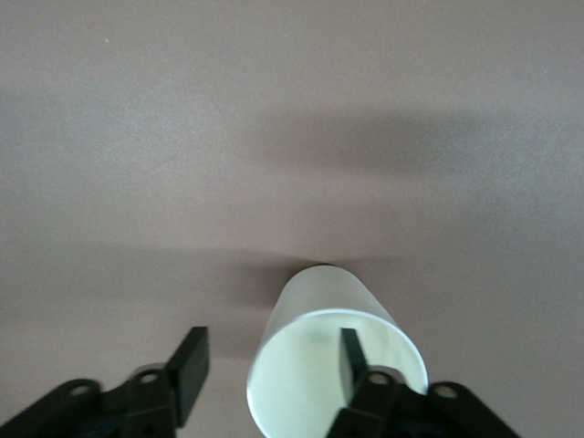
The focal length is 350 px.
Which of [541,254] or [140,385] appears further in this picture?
[541,254]

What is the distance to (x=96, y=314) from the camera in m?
0.232

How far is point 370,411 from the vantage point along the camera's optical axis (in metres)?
0.093

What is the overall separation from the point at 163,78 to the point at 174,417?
17.7 centimetres

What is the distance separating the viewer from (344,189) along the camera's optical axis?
8.37 inches

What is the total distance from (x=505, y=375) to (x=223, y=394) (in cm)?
19.4

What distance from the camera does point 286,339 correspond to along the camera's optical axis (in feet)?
0.734

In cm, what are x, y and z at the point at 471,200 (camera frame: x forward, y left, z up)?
(21.3, -10.7, 1.4)

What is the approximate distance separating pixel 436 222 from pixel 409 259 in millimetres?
28

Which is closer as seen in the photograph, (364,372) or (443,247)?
(364,372)

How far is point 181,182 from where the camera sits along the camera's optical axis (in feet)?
0.697

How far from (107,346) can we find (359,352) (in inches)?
7.35

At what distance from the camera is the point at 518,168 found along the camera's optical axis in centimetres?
20.9

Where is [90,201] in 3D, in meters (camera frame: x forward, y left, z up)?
(0.215, 0.125, 0.013)

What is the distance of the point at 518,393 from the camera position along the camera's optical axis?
0.243 m

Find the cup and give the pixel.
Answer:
(333, 360)

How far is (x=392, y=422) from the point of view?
102 millimetres

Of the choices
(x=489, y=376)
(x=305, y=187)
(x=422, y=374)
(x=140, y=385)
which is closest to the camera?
(x=140, y=385)
